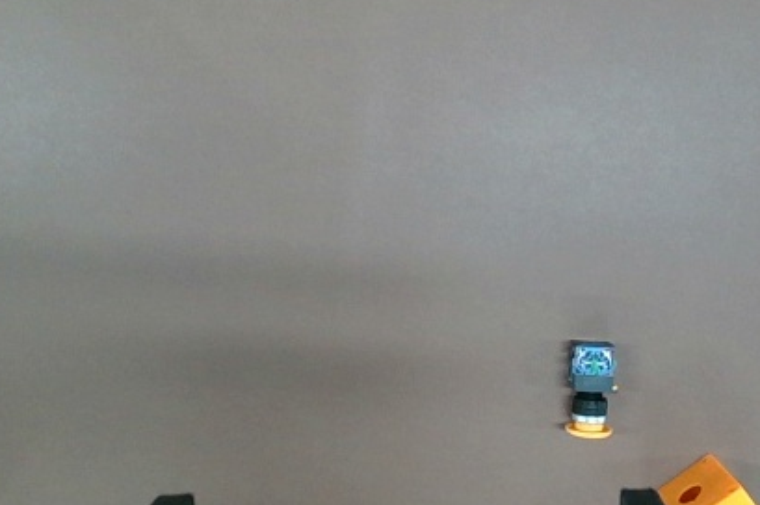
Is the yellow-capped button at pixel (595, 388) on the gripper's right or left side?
Right
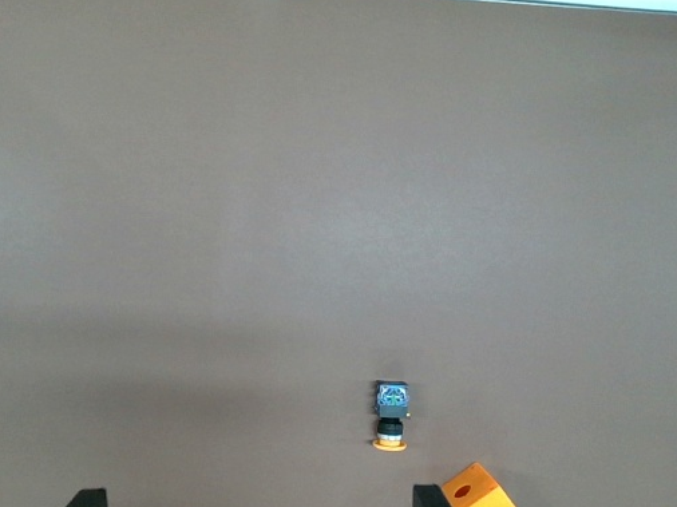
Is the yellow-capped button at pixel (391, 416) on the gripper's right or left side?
Right
